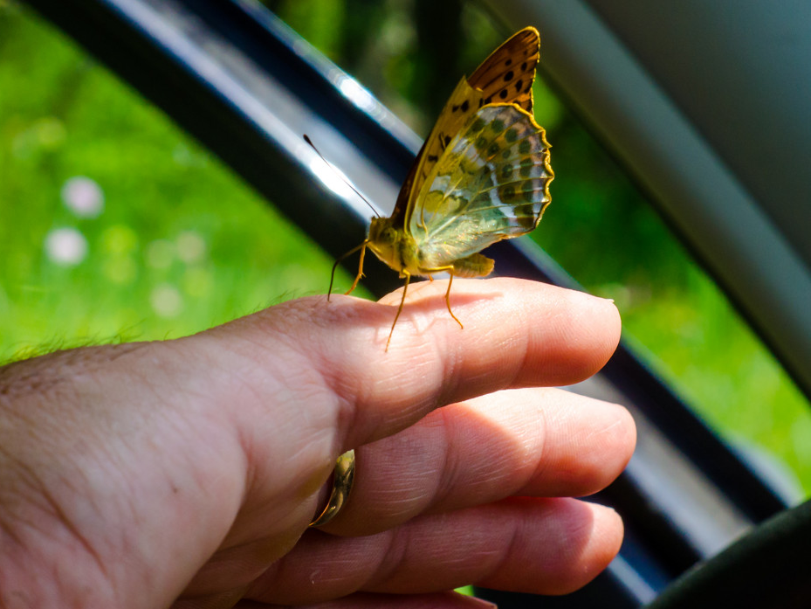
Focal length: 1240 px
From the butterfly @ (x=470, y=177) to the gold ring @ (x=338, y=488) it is 0.07 metres.
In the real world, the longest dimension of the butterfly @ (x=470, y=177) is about 0.07 metres.
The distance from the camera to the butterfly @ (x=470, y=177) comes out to 0.24 metres.
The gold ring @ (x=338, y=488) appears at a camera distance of 0.23 metres.
